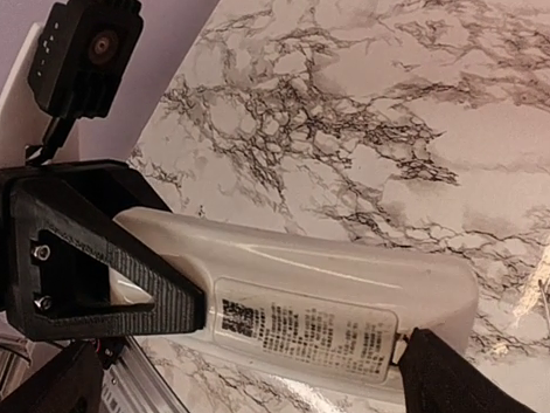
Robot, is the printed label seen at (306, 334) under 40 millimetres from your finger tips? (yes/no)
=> yes
